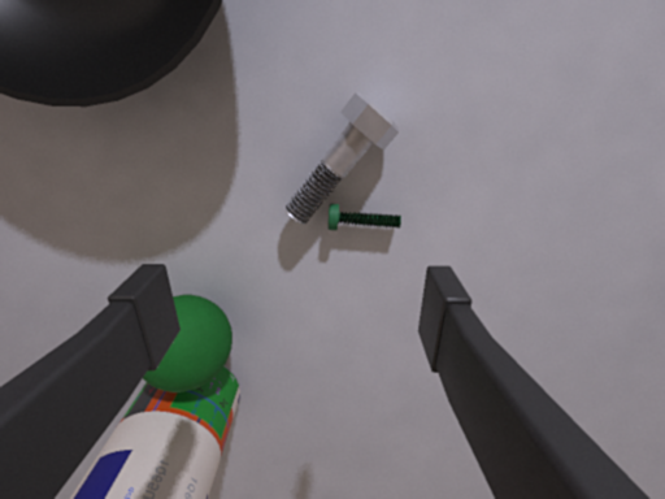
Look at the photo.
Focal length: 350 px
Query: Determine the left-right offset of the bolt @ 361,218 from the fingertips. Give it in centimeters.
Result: 2.6 centimeters to the right
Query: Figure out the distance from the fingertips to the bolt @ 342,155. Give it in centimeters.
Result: around 9.3 centimeters
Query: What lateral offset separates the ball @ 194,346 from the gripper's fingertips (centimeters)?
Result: 6.5 centimeters to the left
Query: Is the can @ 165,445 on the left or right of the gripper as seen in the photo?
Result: left
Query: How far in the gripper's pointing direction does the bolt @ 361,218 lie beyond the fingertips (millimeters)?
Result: around 98 millimeters
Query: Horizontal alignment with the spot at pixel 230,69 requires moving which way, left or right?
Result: left
